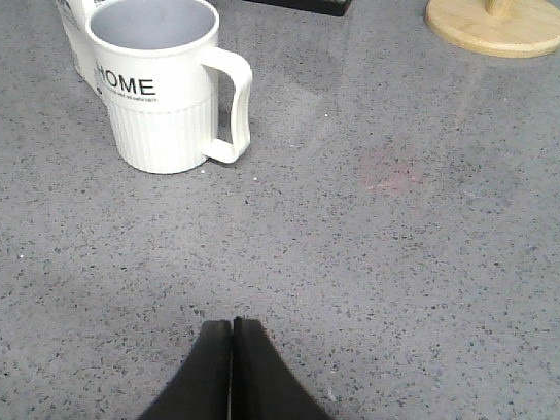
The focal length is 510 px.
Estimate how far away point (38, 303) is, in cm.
29.6
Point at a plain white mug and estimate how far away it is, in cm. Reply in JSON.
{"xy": [159, 57], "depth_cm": 29.2}
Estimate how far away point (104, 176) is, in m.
0.365
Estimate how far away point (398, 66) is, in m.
0.460
